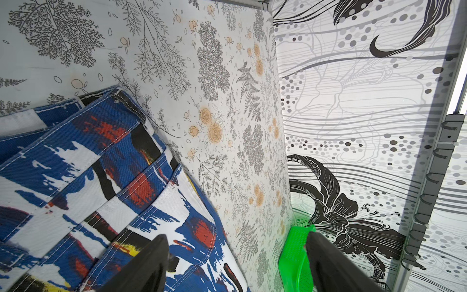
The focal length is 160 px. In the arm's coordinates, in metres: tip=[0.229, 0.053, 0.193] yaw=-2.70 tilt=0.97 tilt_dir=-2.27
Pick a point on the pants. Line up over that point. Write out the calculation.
Pants: at (101, 177)
Spot straight below the gripper: (127, 184)
Error right in the picture: about -0.023 m
Error up in the picture: about 0.013 m
Picture right, in the arm's axes = (cos(yaw), sin(yaw)) = (cos(-2.70), sin(-2.70)) = (-0.904, -0.427)
Picture up, in the arm's axes = (-sin(yaw), cos(yaw)) = (0.427, -0.904)
Move = error right * picture right + error up * picture up = -0.023 * (-0.904, -0.427) + 0.013 * (0.427, -0.904) = (0.026, -0.002) m
New position = tip + move = (0.229, 0.053) + (0.026, -0.002) = (0.255, 0.051) m
Distance to move = sqrt(0.026^2 + (-0.002)^2) = 0.026 m
Lined up to begin with (within 0.02 m)? 0.026 >= 0.02, so no
